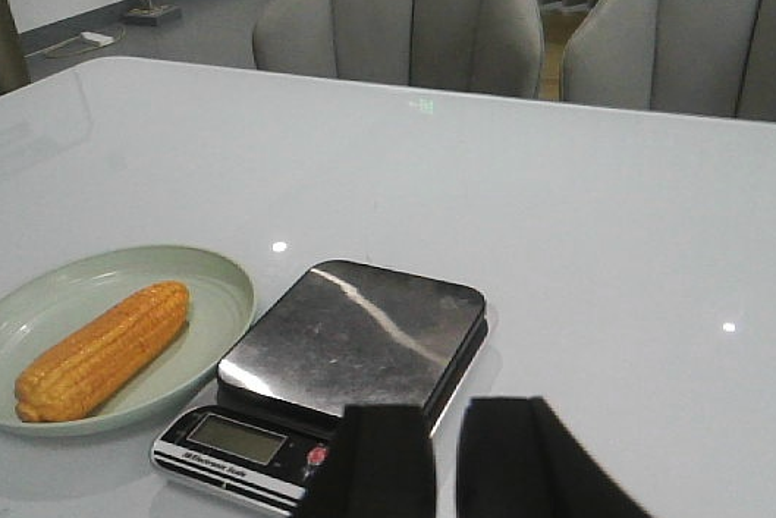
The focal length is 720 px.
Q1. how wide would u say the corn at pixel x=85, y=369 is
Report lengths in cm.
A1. The corn at pixel x=85, y=369: about 5 cm.

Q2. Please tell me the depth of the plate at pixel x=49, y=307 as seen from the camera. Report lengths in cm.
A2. It's roughly 55 cm from the lens.

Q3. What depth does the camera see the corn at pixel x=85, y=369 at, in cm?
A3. I'd estimate 45 cm.

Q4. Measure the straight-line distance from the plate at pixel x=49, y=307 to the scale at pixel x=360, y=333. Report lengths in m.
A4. It comes to 0.26 m.

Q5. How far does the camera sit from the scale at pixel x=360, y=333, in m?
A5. Roughly 0.46 m from the viewpoint.

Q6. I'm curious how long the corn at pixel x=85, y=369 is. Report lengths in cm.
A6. Roughly 13 cm at its longest.

